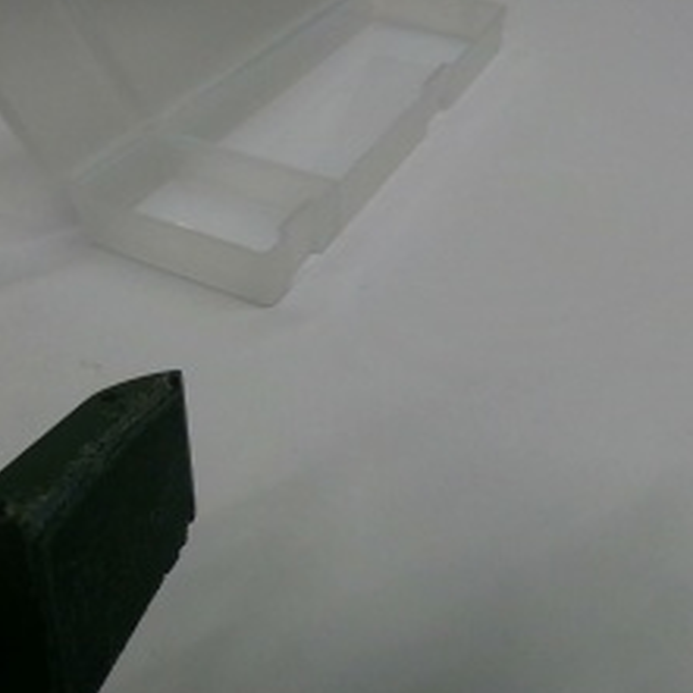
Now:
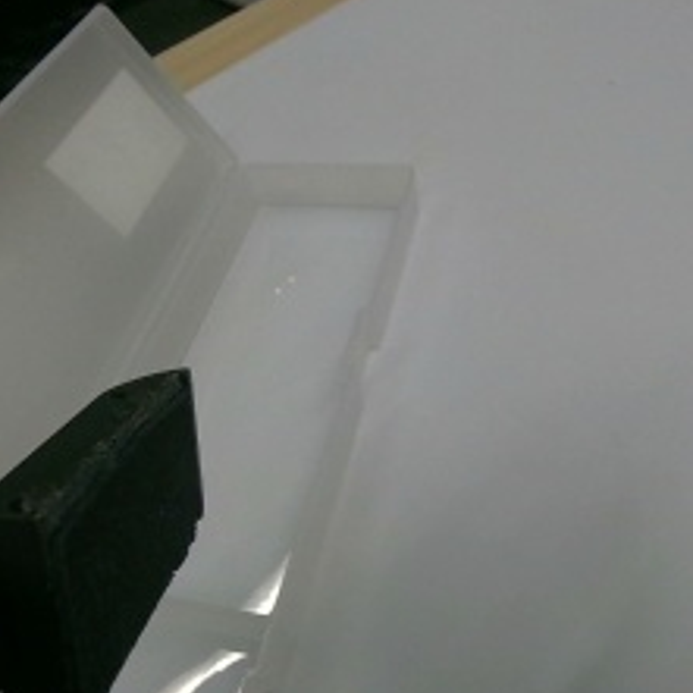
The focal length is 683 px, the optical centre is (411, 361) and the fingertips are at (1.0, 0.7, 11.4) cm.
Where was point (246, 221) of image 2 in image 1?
[355, 29]
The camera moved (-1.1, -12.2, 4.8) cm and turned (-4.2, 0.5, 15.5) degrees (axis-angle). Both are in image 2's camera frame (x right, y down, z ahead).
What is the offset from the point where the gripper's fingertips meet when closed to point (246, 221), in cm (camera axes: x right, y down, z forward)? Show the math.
Same point in image 1: (355, 29)
Lens distortion: small
Without the rotation = (355, 29) rotated by (4.2, -0.5, -15.5) degrees = (250, -6)
Shift in y = -6 - 221 = -227 px
Pixels from centre = -6 - 361 = -367 px
Depth = (focal length * move down - pixels from centre * move ahead) / shift = (683 * (-12.2) - (-367) * 4.8) / (-227) = (-8332.6 - (-1761.6)) / (-227) = -6571 / (-227) = 28.9 cm
Right of the camera = (x - centre x) * depth / focal length = (246 - 411) * 28.9 / 683 = -7.0 cm
Down from the camera = (y - centre y) * depth / focal length = (221 - 361) * 28.9 / 683 = -5.9 cm
From the fingertips = (right, down, depth) - fingertips = (-7.0, -5.9, 28.9) - (1.0, 0.7, 11.4) = (-8.0, -6.6, 17.5) cm
Would closing now pinch that exact spot? no
